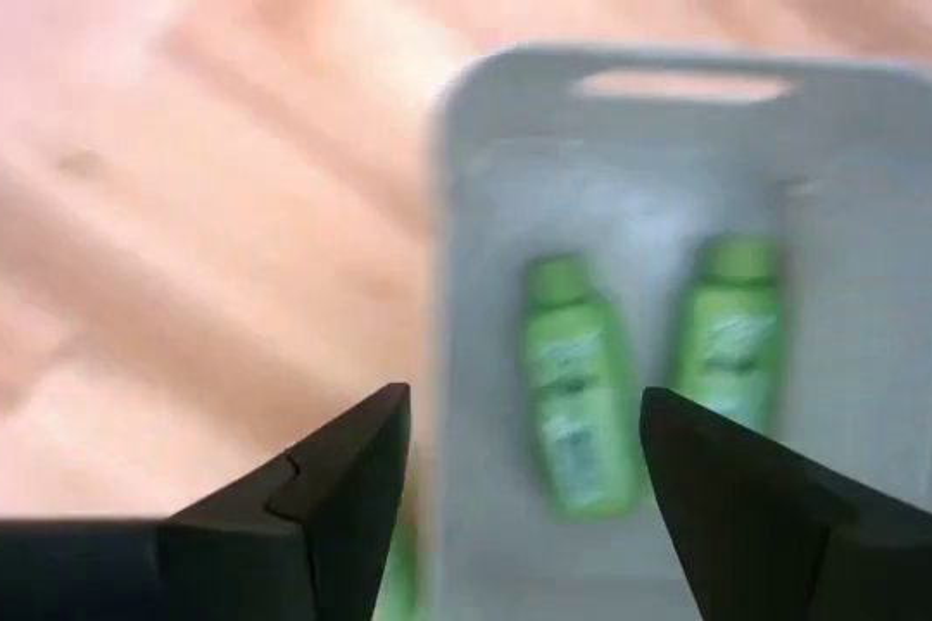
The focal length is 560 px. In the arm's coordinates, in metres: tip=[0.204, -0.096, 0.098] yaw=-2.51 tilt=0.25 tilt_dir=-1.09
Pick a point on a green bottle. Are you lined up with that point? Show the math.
Green bottle: pixel (573, 345)
Spot straight below the gripper: (488, 329)
Error right in the picture ≈ 0.027 m
Error up in the picture ≈ -0.002 m
Picture right, in the arm's axes = (cos(yaw), sin(yaw)) = (cos(-2.51), sin(-2.51)) = (-0.807, -0.590)
Picture up, in the arm's axes = (-sin(yaw), cos(yaw)) = (0.590, -0.807)
Move = error right × picture right + error up × picture up = 0.027 × (-0.807, -0.590) + (-0.002) × (0.590, -0.807) = (-0.023, -0.014) m
Target = tip + move = (0.204, -0.096) + (-0.023, -0.014) = (0.181, -0.110) m
Distance to move = √((-0.023)² + (-0.014)²) = 0.027 m
Lined up (within 0.02 m)? 0.027 ≥ 0.02, so no
